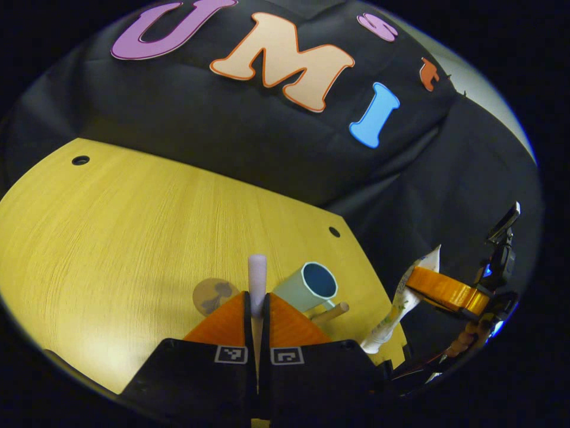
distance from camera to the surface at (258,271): 12.6 centimetres
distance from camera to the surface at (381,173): 73.6 centimetres
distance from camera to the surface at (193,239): 33.3 centimetres
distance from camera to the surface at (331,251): 59.1 centimetres
